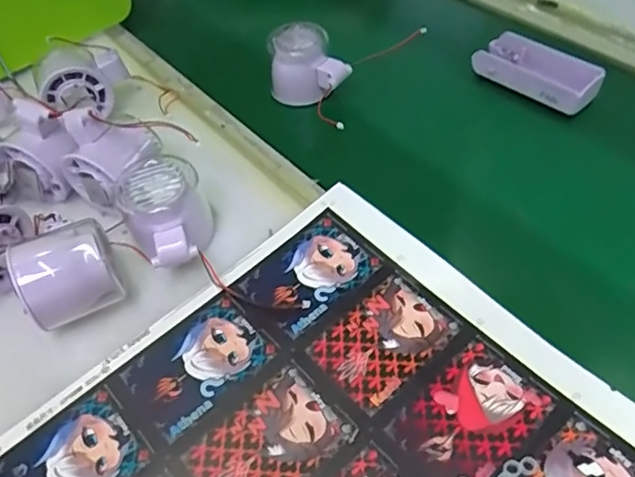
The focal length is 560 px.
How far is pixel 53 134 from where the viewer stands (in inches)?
16.65

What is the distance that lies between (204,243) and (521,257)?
482 mm

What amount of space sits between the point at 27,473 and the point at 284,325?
16.5cm

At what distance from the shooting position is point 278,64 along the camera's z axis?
0.514m

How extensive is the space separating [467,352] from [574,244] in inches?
18.34

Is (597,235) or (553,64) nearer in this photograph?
(553,64)

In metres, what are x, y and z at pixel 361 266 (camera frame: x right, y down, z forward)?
(0.030, 0.019, 0.381)

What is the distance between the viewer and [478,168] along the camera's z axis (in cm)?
65.0

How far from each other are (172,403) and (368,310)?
13.1 cm

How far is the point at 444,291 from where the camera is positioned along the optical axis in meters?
0.366

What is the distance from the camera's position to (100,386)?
341 mm

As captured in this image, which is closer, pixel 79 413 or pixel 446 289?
pixel 79 413

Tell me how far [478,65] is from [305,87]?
0.165 m

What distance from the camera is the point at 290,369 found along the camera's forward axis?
1.111ft

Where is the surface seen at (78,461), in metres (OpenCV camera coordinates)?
(-0.133, 0.124, 0.313)

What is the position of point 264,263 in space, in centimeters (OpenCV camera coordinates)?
(-3.6, 1.7, 38.8)

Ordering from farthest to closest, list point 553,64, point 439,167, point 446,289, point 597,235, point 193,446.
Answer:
point 597,235, point 439,167, point 553,64, point 446,289, point 193,446

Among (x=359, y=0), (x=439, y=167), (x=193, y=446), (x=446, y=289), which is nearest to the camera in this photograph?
(x=193, y=446)

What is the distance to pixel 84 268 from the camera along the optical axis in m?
0.358

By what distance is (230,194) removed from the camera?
1.447 feet

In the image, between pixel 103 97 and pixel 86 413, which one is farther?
pixel 103 97

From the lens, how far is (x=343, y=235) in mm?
396

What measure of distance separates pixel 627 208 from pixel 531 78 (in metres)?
0.285
